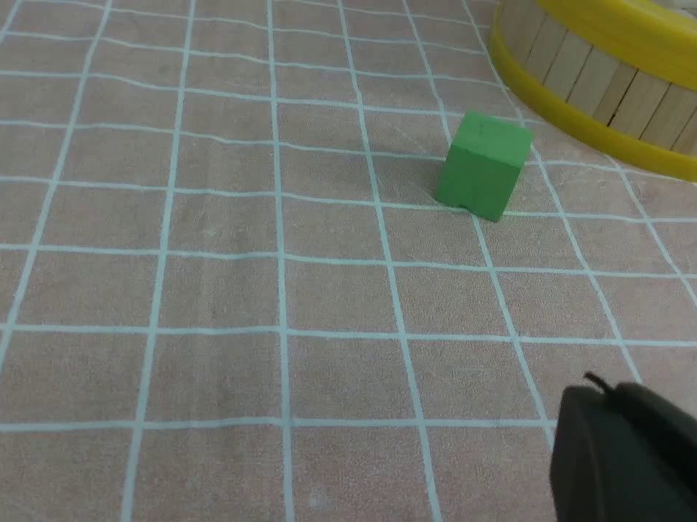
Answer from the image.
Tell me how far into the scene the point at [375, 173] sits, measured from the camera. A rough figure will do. About 33 cm.
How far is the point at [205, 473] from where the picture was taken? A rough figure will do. Approximately 21 cm.
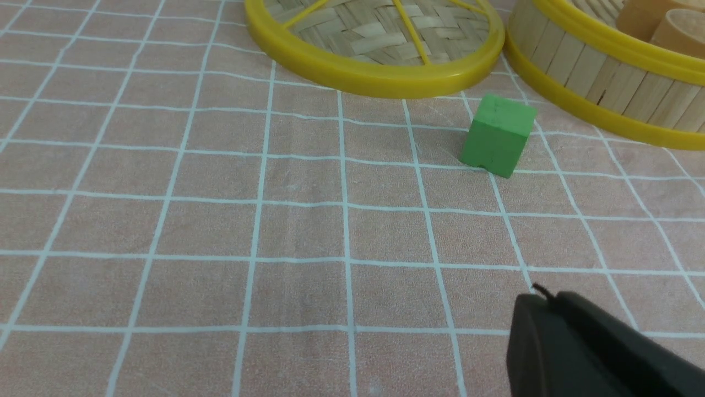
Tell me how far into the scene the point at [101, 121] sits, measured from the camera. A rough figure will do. About 31 cm.
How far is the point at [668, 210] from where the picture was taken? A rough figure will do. Approximately 32 cm.
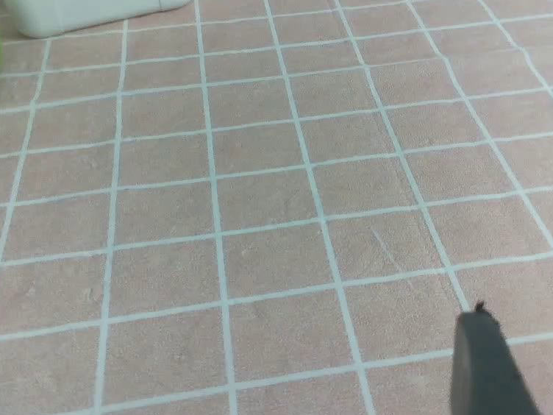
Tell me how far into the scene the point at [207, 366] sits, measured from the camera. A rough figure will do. About 25 cm.
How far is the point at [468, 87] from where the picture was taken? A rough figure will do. Approximately 37 cm.
